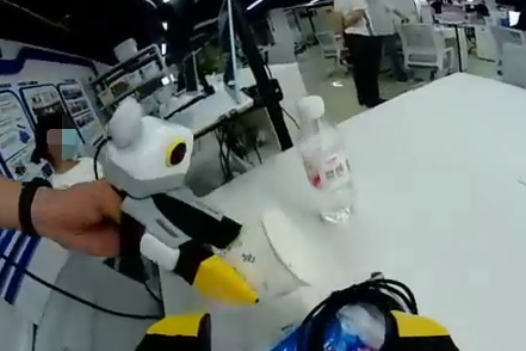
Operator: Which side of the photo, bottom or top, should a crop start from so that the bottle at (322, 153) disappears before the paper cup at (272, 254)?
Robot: top
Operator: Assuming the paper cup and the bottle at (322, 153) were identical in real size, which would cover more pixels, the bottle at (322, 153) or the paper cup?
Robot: the paper cup
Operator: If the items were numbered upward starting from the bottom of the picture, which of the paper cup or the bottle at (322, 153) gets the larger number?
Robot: the bottle
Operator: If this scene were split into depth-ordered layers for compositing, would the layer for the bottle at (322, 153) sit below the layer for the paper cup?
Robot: yes
